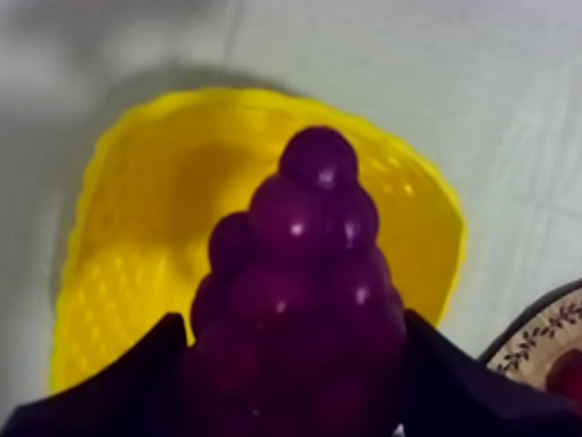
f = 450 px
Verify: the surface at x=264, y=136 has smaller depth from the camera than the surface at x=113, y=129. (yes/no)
no
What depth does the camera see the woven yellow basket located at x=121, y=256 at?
roughly 0.27 m
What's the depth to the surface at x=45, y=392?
roughly 0.33 m
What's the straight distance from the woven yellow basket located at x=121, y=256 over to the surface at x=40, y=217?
roughly 0.10 m
